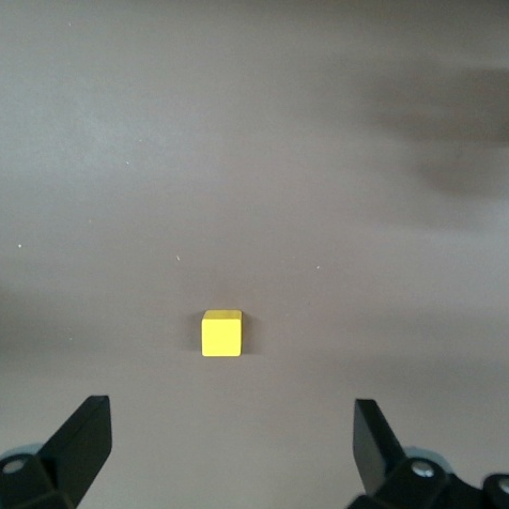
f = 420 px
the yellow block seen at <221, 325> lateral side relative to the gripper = left
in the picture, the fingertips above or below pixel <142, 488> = above
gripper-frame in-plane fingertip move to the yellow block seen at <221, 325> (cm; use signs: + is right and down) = -3.9, 6.7
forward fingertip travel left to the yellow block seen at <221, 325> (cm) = 35.5
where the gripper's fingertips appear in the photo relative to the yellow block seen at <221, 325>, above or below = below
